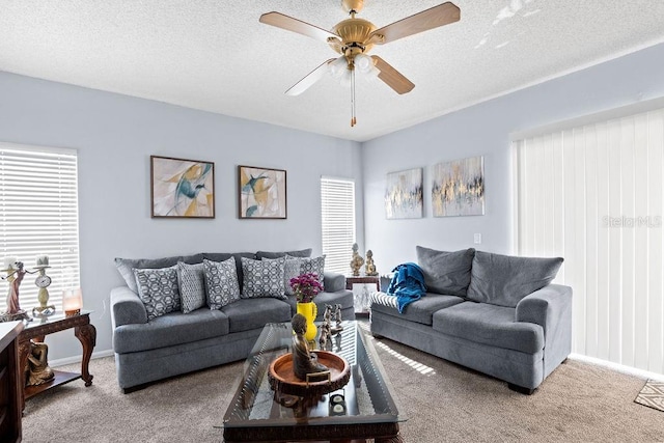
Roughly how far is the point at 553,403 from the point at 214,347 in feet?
8.66

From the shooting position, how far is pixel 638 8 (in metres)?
2.22

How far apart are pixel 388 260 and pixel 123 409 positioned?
3634 millimetres

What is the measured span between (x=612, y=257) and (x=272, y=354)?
2.95m

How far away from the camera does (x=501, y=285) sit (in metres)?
3.25

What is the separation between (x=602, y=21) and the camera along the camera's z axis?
92.4 inches

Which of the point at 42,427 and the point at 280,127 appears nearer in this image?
the point at 42,427

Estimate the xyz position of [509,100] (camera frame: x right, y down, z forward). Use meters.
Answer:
(1.90, -1.30, 3.62)

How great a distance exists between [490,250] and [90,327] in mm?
3957

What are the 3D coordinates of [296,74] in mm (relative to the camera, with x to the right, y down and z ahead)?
(-327, -1344, 3084)

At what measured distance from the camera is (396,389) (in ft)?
8.57

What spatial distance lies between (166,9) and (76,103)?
180 cm

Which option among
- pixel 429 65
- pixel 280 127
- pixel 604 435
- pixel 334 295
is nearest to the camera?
pixel 604 435

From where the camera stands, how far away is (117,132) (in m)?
3.45

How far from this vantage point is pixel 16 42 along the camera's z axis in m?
2.48

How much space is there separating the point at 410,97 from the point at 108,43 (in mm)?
2789

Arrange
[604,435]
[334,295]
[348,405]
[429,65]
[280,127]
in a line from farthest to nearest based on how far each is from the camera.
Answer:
[280,127] → [334,295] → [429,65] → [604,435] → [348,405]

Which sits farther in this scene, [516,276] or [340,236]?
[340,236]

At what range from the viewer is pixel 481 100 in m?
3.83

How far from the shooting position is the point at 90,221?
3.29m

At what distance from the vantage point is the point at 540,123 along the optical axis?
3381 millimetres

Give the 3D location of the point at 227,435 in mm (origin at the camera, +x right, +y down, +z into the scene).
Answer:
(-439, 900, 1424)

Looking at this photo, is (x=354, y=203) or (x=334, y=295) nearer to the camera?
(x=334, y=295)
